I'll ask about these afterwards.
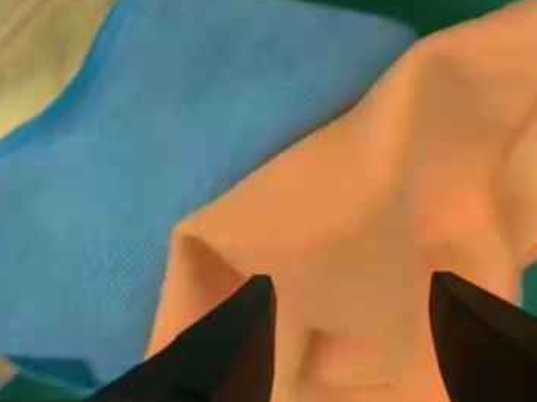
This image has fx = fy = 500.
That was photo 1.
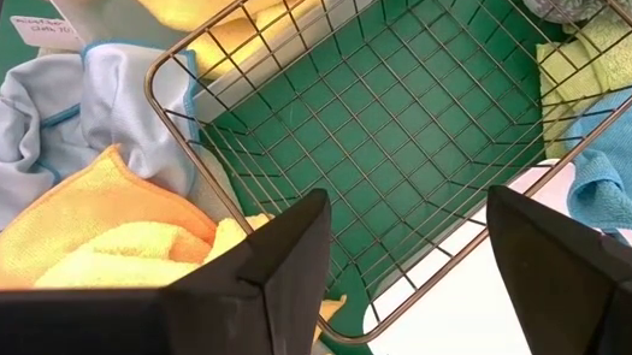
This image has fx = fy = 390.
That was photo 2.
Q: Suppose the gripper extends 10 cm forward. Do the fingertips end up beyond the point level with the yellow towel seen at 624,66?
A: No.
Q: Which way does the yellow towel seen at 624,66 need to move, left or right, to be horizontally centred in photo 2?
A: left
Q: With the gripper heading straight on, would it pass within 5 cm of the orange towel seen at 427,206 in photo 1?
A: Yes.
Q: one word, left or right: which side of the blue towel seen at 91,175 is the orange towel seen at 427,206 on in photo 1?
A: right
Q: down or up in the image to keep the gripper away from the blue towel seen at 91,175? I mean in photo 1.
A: down
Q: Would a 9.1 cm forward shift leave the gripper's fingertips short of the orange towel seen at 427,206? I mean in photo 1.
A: No.
